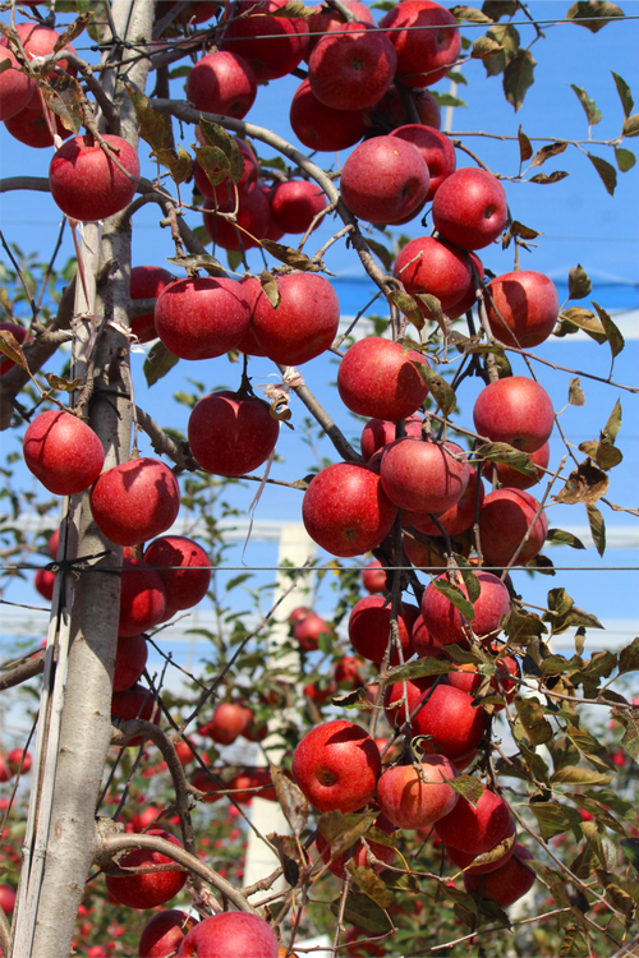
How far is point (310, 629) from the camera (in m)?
2.75
